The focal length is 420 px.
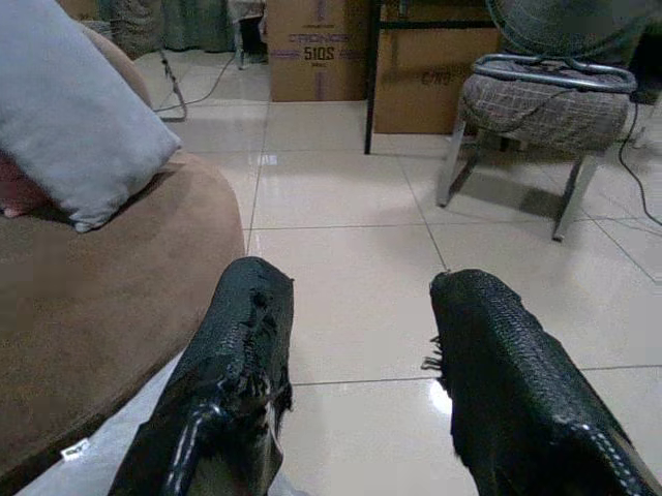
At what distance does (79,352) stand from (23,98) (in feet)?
1.065

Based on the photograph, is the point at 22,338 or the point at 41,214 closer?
the point at 22,338

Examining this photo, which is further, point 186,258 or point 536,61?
point 536,61

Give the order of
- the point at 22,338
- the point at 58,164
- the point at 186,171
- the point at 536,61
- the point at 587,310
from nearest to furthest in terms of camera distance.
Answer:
the point at 22,338
the point at 58,164
the point at 186,171
the point at 587,310
the point at 536,61

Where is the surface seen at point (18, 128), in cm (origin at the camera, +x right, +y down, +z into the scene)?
(-38.3, -14.3, 52.0)

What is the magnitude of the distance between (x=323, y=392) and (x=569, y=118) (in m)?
0.848

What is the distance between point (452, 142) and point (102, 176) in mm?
922

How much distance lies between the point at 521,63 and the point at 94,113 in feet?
3.759

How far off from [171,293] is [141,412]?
15.9cm

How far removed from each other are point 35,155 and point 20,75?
0.319 feet

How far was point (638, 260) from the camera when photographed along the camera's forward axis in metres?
1.131

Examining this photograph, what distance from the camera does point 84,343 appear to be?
0.456m

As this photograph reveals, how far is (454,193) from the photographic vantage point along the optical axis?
54.94 inches

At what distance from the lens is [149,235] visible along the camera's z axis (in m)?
0.599

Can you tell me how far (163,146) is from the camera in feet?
2.263

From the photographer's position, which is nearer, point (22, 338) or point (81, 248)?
point (22, 338)

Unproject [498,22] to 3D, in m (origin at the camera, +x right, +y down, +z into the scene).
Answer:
(0.465, -0.617, 1.167)

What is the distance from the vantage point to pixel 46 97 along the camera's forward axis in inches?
21.24

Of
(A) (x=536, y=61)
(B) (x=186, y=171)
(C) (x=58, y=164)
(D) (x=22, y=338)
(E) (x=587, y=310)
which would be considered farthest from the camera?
(A) (x=536, y=61)

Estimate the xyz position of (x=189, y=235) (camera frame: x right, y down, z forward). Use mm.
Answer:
(-205, -14, 617)

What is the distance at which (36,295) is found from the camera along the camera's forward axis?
49.2 centimetres

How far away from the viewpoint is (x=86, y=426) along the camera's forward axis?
422 mm

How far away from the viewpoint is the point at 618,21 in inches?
40.20
